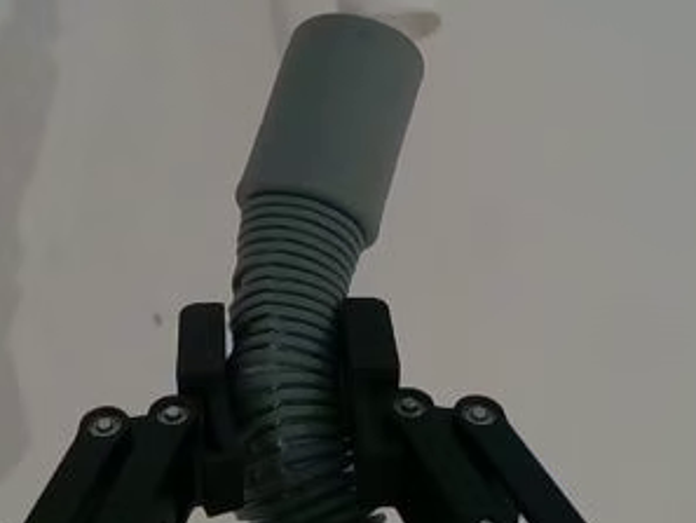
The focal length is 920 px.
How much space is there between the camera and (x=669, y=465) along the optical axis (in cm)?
43.4

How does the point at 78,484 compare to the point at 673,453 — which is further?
the point at 673,453

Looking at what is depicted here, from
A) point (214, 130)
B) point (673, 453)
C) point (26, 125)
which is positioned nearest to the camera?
point (26, 125)

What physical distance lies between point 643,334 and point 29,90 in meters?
0.314

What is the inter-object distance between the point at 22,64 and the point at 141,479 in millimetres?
136

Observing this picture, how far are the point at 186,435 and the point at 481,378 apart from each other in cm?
33.9

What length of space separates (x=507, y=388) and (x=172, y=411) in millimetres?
336

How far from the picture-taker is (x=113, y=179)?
25.5 centimetres

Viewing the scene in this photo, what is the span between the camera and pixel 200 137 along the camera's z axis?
29.5 centimetres

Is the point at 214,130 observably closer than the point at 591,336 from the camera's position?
Yes

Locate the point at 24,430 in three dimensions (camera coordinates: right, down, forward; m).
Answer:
(-0.078, 0.041, 0.216)

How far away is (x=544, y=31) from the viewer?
0.468 m

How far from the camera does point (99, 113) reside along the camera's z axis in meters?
0.253

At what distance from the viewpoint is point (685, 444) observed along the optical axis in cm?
43.2

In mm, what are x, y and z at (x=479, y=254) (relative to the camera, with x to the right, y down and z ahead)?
(65, -4, 476)

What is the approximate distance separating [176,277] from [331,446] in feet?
0.437

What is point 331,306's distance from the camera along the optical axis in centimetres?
16.4

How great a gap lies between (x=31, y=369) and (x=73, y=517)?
0.099 metres

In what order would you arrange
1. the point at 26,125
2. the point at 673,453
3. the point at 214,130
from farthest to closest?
the point at 673,453 → the point at 214,130 → the point at 26,125

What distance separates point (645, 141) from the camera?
0.447m

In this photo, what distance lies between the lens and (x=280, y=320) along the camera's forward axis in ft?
0.522

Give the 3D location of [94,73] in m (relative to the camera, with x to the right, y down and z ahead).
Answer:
(-0.072, -0.053, 0.253)

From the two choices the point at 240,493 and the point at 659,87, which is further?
the point at 659,87
